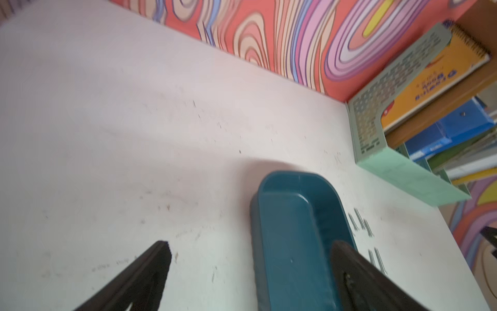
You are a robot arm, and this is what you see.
Would a 10 inches advance of the TCP along its approach vector fall short of the storage box at 291,242? True or false?
False.
Left or right: where is the storage box at 291,242 relative to the jaws?
right
